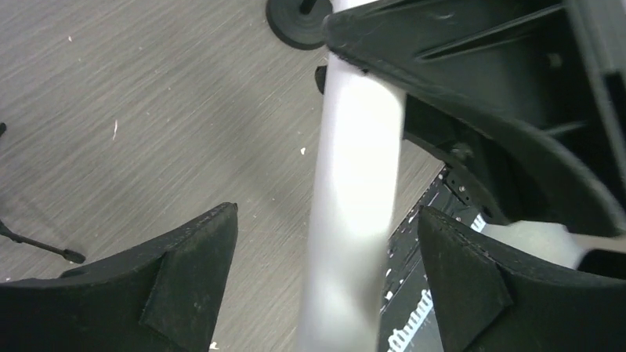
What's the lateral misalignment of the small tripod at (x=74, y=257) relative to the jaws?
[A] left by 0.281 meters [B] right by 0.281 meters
[A] left by 0.281 meters
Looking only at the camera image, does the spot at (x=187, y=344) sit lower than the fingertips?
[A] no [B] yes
[B] yes
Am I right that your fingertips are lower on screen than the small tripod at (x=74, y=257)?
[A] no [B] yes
[A] no
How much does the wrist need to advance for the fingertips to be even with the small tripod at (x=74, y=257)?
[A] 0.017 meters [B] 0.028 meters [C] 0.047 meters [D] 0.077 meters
[D] 0.077 meters
